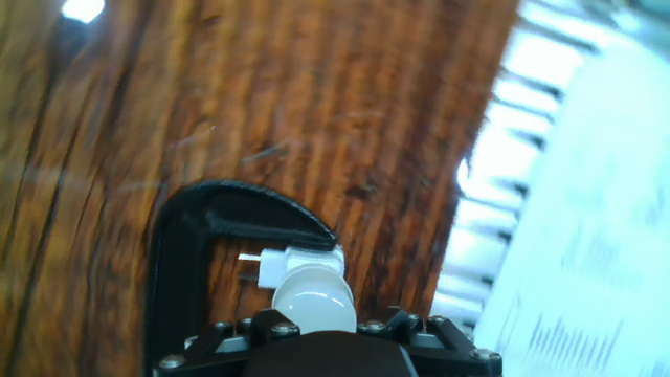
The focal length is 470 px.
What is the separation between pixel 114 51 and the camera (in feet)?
1.121

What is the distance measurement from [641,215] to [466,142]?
0.520 ft

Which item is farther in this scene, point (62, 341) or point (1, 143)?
point (62, 341)

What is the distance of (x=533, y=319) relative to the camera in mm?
396

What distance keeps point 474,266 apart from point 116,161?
11.43 inches

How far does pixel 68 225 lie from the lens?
1.178 feet

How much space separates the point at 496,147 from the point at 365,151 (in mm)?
103

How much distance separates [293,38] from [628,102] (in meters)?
0.264

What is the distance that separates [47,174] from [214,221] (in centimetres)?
12.7

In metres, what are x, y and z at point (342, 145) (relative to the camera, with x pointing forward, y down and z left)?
(0.363, -0.030, -0.004)

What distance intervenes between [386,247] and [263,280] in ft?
0.329

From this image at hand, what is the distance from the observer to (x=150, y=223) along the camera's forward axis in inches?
14.28

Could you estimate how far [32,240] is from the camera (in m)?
0.359

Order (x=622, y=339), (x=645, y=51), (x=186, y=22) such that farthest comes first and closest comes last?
(x=622, y=339)
(x=645, y=51)
(x=186, y=22)

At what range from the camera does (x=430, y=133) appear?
14.37 inches

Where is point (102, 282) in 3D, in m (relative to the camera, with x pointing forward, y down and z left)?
(0.368, 0.076, 0.183)

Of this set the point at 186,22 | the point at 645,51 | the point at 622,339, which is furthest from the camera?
the point at 622,339

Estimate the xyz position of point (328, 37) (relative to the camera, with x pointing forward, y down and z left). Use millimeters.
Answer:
(349, -108, 7)

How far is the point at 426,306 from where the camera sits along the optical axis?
38.8cm

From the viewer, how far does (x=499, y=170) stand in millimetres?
373

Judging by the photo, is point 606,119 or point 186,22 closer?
point 186,22

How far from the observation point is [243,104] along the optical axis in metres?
0.353

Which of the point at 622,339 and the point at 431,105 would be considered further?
the point at 622,339
